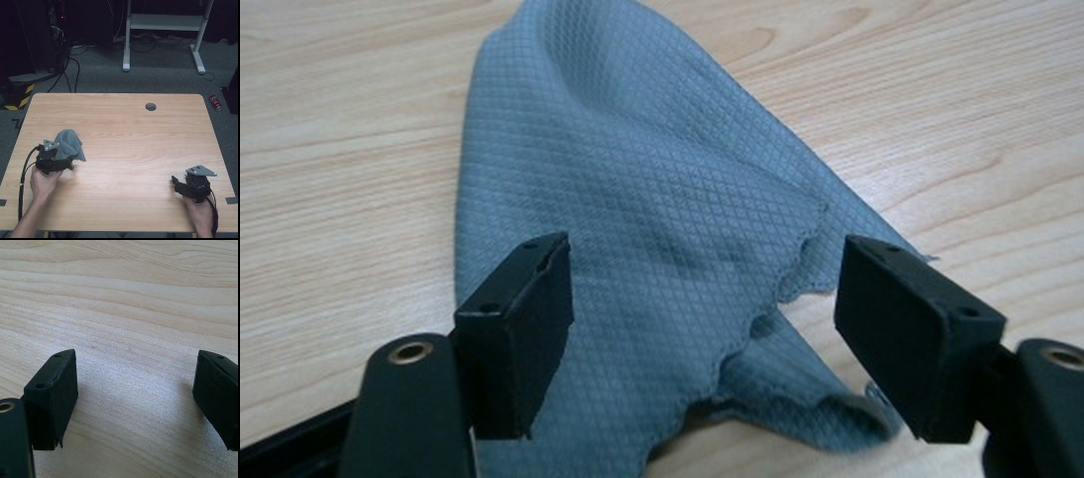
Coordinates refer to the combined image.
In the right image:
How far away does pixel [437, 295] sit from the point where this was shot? approx. 13.0 centimetres
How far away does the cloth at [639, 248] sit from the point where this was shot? approx. 12.1 centimetres
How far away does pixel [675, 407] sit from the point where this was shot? approx. 10.3 centimetres
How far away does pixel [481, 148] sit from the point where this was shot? approx. 14.0 centimetres
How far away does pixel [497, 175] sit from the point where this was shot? approx. 13.4 centimetres
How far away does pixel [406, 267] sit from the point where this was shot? approx. 13.4 centimetres
